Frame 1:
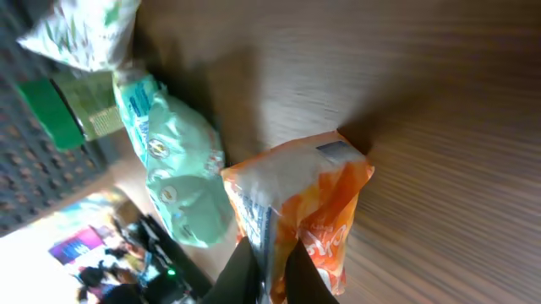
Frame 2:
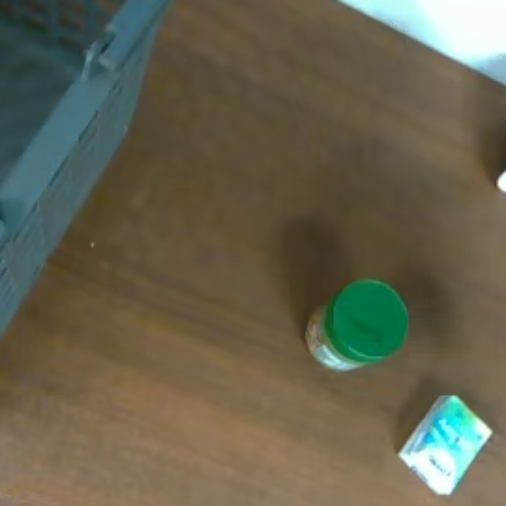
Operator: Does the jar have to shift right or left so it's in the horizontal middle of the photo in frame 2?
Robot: left
